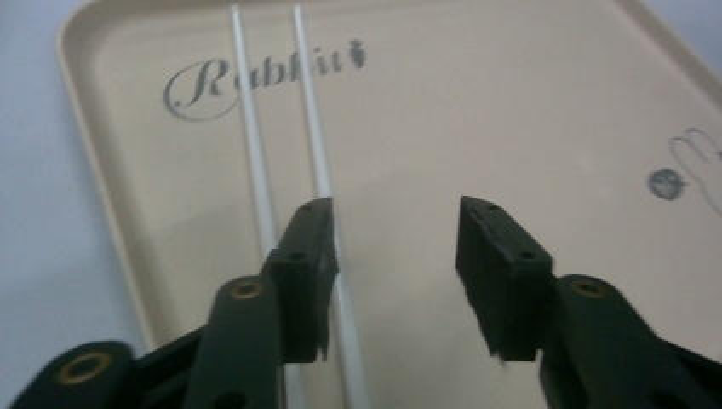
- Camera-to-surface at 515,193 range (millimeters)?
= 181
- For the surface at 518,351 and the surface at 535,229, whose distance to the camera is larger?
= surface at 535,229
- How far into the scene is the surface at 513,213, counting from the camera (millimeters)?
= 176
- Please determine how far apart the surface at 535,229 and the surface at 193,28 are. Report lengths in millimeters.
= 187
